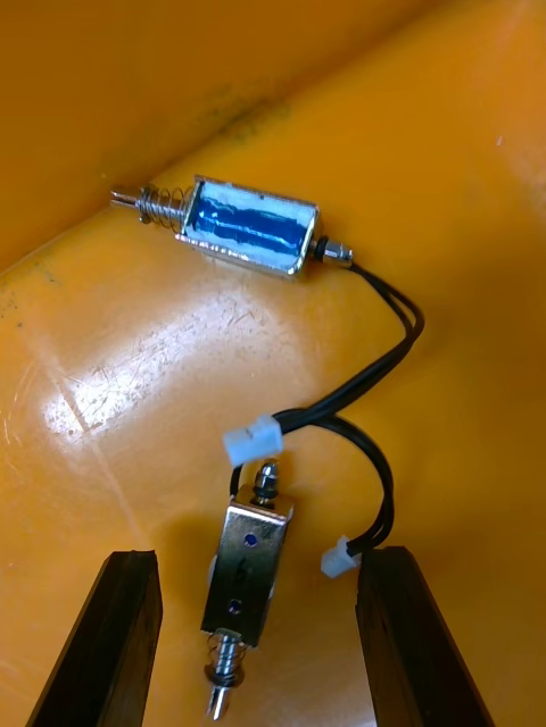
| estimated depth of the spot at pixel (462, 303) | 11 centimeters |
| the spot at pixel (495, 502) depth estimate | 10 centimeters |
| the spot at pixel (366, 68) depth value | 11 centimeters |
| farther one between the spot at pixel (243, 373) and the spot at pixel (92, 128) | The spot at pixel (243, 373) |
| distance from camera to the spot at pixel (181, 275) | 12 centimeters |
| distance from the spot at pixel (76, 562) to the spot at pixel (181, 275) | 8 centimeters |
